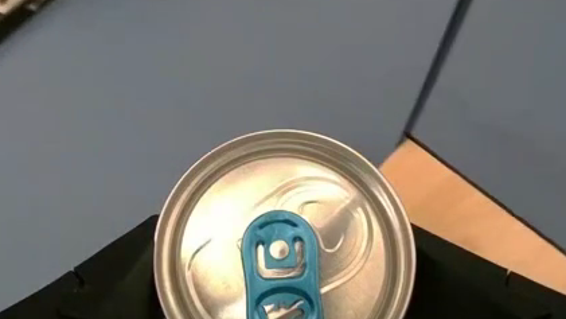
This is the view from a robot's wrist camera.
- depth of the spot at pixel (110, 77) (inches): 14.2
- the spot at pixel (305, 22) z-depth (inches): 14.5
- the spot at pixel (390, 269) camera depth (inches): 3.5
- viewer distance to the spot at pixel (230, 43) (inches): 14.4
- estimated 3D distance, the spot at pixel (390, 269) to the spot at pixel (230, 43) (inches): 12.2
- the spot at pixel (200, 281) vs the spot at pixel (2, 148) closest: spot at pixel (200, 281)
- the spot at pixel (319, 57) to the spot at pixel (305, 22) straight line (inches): 1.5
